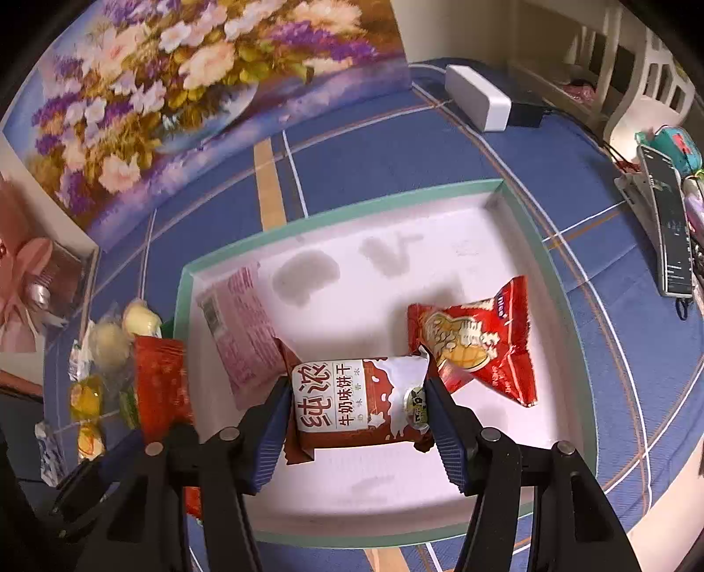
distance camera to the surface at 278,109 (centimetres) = 27.0
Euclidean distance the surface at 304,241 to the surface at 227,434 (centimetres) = 17.0
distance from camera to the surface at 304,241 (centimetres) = 21.3
